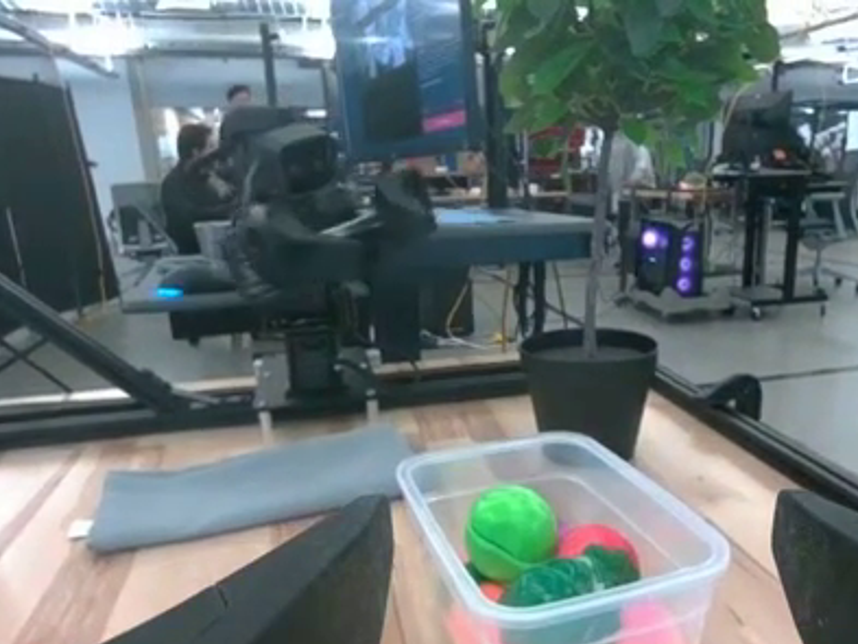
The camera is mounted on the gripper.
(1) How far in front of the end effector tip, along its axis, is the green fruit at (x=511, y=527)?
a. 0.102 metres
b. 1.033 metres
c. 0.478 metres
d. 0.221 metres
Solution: d
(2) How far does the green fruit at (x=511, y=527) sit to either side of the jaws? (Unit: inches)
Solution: left 0.6 inches
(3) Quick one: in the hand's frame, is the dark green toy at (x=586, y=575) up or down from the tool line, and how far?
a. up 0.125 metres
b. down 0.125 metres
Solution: b
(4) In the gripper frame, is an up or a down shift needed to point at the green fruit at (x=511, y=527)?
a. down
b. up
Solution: a
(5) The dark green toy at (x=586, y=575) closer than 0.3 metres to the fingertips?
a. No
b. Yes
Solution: b
